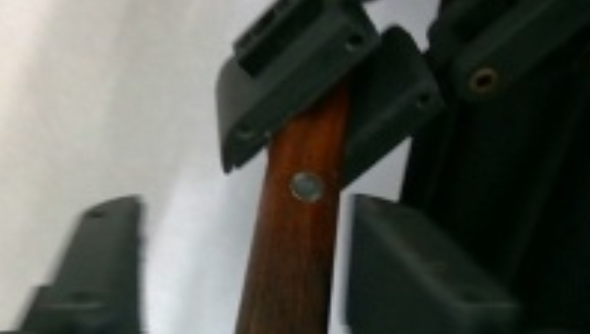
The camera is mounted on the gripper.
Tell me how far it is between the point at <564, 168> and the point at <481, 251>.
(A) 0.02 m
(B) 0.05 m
(B) 0.05 m
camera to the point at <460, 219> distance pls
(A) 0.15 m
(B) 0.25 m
(B) 0.25 m
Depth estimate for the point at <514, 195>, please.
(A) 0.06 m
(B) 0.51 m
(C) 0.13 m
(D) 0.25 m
(D) 0.25 m
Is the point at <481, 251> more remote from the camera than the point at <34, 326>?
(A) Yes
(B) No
(A) Yes
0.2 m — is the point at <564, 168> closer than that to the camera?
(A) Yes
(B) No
(B) No
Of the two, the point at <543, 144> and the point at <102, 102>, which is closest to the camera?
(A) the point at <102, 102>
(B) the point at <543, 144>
(A) the point at <102, 102>
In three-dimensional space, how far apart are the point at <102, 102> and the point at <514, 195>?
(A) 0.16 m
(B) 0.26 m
(A) 0.16 m
